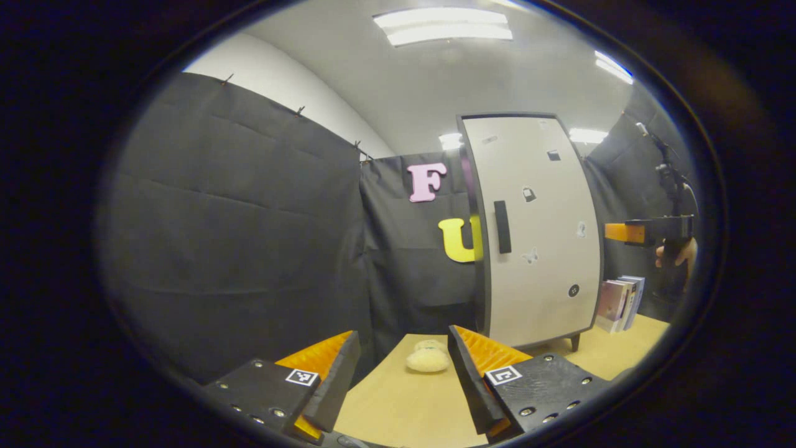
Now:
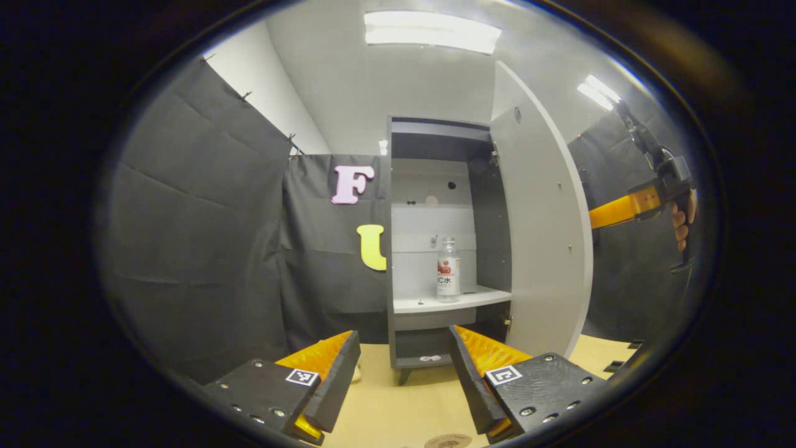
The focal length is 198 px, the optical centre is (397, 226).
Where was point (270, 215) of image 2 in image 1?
[352, 219]
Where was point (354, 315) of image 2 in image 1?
[441, 308]
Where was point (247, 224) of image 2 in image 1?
[333, 230]
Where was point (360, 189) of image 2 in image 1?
[436, 186]
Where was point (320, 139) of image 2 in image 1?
[383, 142]
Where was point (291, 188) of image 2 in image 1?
[369, 192]
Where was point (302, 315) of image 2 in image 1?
[388, 311]
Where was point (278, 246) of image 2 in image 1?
[365, 247]
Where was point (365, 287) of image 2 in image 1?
[450, 280]
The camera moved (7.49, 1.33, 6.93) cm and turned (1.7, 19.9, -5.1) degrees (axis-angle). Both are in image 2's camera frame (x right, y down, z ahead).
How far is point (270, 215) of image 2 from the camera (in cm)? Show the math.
Same point in image 1: (352, 219)
Lens distortion: too large to triangulate
Depth by eye ≈ 109.1 cm
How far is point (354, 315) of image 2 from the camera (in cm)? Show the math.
Same point in image 1: (441, 308)
Lens distortion: too large to triangulate
Depth by eye ≈ 103.1 cm
